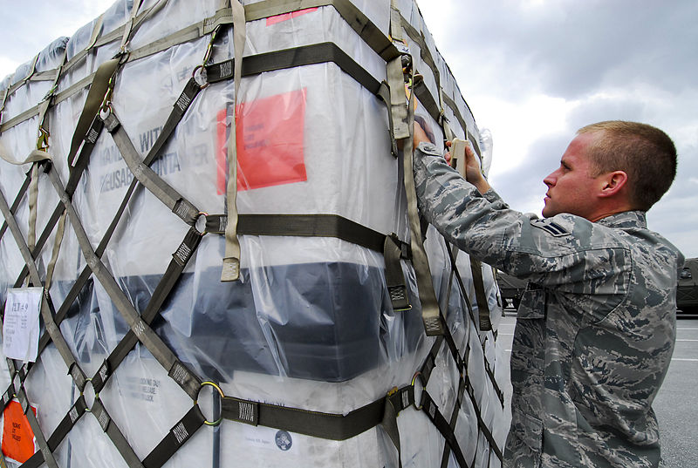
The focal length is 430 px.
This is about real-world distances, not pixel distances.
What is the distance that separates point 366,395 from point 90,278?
3.82ft

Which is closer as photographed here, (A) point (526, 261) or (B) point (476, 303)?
(A) point (526, 261)

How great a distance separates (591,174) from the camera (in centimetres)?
137

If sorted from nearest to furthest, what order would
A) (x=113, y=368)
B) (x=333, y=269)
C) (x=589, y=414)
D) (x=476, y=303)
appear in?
1. (x=333, y=269)
2. (x=589, y=414)
3. (x=113, y=368)
4. (x=476, y=303)

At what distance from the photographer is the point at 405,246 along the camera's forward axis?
1364mm

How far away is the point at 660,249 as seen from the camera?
1276 millimetres

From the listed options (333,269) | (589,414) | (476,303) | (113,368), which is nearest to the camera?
(333,269)

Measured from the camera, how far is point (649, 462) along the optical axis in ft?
4.09

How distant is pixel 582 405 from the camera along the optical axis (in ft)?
4.11

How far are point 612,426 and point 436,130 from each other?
4.12ft

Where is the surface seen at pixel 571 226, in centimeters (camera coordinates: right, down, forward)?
(62, -2, 121)

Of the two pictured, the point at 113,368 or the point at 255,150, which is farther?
the point at 113,368

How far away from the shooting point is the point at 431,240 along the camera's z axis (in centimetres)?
163

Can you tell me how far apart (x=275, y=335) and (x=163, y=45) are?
106cm

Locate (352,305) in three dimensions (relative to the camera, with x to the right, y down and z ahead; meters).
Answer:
(0.01, 0.18, 1.08)

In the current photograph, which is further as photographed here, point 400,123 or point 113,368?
point 113,368

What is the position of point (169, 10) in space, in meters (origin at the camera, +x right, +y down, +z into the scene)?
(-0.61, -0.76, 1.48)

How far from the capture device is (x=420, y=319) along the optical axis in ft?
4.69

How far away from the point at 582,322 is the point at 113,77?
69.7 inches

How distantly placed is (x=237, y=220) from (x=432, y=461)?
3.43 ft

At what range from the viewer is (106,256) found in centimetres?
156

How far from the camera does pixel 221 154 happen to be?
125cm

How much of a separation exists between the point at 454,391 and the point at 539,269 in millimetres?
816
